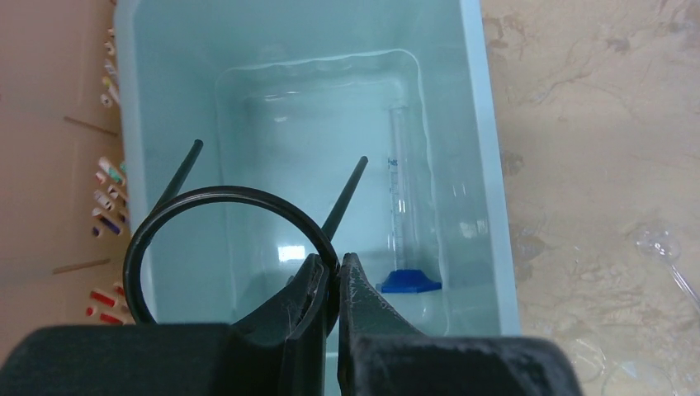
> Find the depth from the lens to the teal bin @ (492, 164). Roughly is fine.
201 millimetres
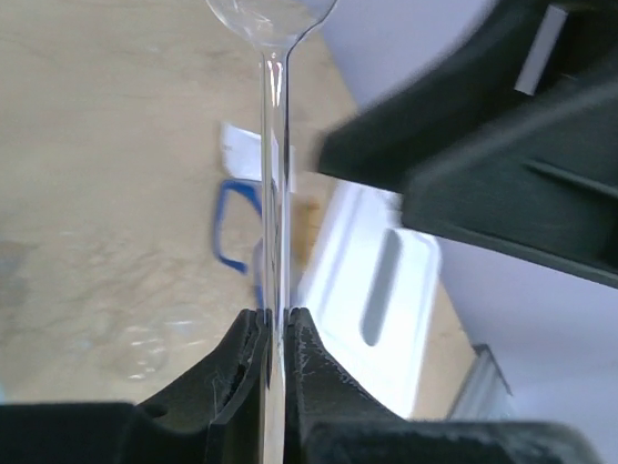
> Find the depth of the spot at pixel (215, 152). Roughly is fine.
480 millimetres
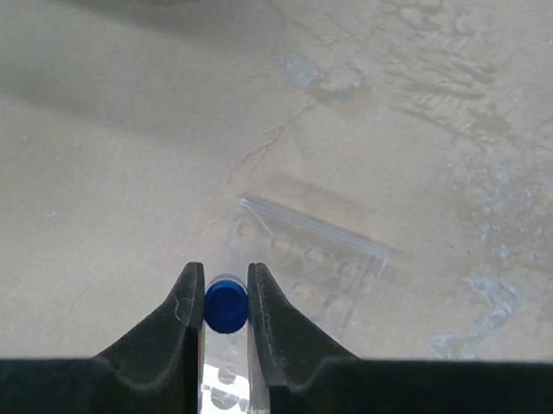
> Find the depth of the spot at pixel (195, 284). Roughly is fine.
120 millimetres
